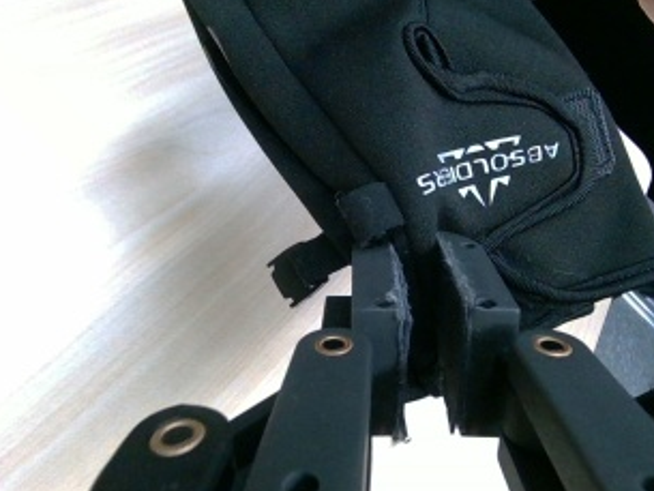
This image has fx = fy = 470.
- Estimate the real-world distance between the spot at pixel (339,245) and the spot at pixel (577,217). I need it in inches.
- 2.4 in
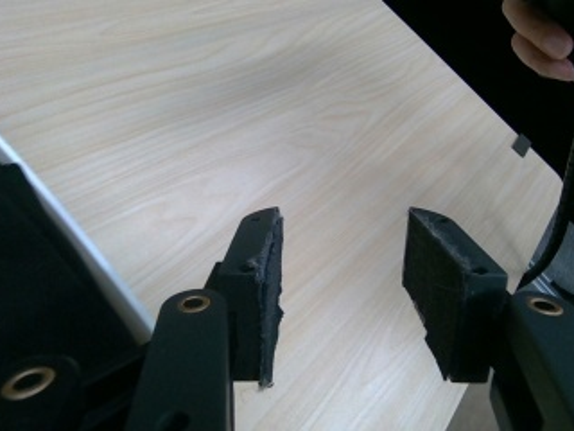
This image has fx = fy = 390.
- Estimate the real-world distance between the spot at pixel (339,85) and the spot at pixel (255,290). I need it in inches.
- 15.4 in
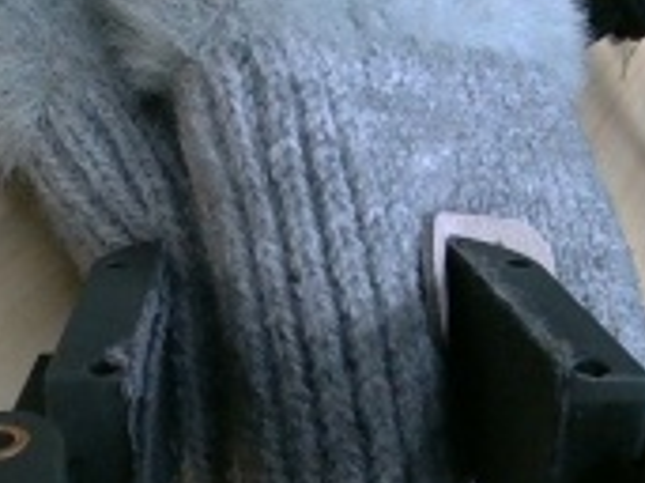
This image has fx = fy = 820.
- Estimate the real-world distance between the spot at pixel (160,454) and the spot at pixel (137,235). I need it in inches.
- 1.2 in
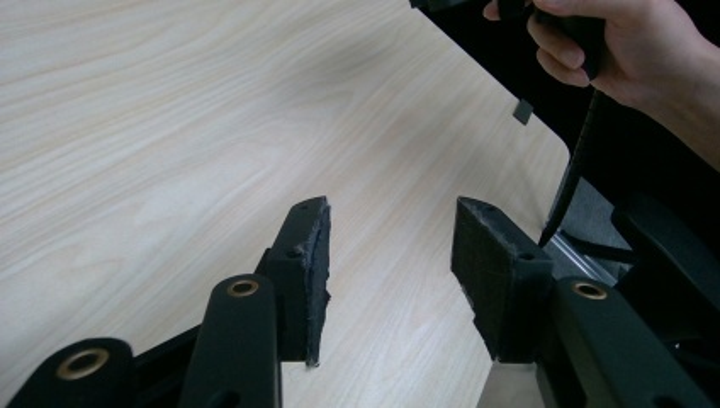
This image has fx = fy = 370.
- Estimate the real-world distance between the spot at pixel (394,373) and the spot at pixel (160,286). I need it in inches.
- 6.2 in
